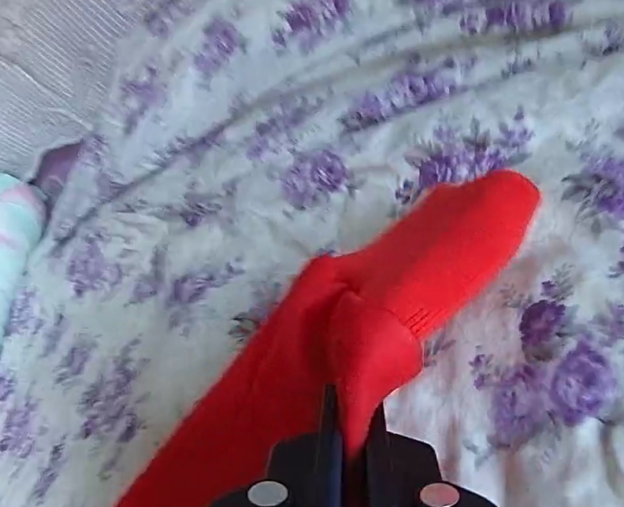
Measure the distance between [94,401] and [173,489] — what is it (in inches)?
6.90

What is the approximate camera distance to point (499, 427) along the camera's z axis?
0.130 m

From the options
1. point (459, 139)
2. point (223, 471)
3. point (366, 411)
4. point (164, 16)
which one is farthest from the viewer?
point (164, 16)

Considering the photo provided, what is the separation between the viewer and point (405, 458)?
89mm

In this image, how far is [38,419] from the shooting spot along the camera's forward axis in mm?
338

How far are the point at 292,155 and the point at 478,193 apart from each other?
0.133 meters

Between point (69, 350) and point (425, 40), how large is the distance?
1.143 feet

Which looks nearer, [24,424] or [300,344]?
[300,344]

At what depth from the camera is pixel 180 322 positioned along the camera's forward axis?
0.883 ft

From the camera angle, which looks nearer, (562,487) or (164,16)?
(562,487)

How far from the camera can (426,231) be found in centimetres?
14.8

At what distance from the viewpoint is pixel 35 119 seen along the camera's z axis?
470 millimetres

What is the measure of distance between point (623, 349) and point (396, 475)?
8.4 centimetres

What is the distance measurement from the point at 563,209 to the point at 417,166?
70mm

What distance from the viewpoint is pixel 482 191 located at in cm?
14.8

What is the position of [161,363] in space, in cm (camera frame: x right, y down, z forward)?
(-8.6, 6.1, 26.2)

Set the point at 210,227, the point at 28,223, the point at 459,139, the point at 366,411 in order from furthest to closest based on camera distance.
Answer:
1. the point at 28,223
2. the point at 210,227
3. the point at 459,139
4. the point at 366,411

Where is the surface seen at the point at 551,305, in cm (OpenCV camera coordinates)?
(7.7, 1.6, 14.2)

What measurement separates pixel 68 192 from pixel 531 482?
52.2 centimetres

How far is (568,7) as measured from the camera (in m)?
0.190

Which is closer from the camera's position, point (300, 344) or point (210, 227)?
point (300, 344)

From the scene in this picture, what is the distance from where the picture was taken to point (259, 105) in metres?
0.287

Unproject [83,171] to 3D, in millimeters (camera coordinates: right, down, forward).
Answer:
(-239, -87, 463)
